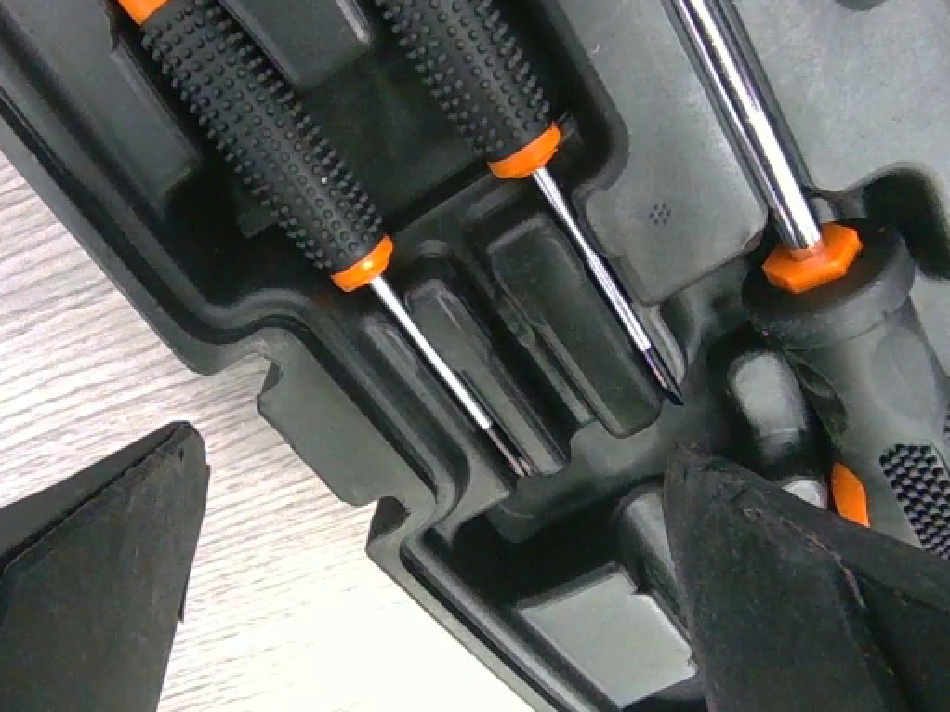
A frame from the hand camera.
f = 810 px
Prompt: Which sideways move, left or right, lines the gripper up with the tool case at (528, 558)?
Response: right

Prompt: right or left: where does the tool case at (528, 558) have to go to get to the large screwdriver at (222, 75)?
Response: left

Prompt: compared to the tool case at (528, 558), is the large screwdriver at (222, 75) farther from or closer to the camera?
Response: closer

